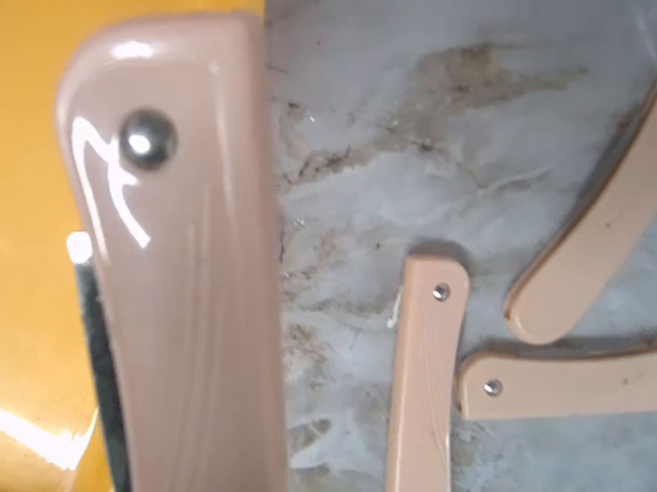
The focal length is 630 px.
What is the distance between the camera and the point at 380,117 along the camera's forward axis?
0.221 m

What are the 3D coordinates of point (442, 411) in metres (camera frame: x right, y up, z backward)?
(0.037, -0.054, -0.230)

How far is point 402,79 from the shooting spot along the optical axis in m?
0.220

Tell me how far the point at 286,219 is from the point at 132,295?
15.6 cm

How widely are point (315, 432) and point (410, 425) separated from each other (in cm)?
3.4

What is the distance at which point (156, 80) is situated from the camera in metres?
0.060

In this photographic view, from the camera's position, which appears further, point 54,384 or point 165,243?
point 54,384

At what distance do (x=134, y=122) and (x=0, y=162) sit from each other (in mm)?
165

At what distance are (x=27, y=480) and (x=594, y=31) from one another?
24.3 centimetres

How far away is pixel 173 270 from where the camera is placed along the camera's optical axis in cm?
6.5

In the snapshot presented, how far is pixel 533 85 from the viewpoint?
0.745 feet

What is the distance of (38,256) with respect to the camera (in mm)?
203

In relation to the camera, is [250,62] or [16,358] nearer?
[250,62]

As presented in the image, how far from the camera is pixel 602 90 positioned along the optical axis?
9.10 inches

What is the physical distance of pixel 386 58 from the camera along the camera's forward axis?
0.218 meters

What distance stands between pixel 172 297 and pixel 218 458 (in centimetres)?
2.0

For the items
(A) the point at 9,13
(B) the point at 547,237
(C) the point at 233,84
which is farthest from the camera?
(B) the point at 547,237

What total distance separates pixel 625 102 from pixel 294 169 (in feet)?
0.367

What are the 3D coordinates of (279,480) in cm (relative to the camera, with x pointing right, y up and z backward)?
(-0.7, -2.6, -7.7)

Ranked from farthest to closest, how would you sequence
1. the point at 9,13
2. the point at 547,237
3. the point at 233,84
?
the point at 547,237, the point at 9,13, the point at 233,84

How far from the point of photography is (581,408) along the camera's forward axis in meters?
0.237

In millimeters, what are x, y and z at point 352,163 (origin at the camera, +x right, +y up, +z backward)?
(6, 26, -222)

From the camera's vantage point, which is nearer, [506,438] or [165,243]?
[165,243]
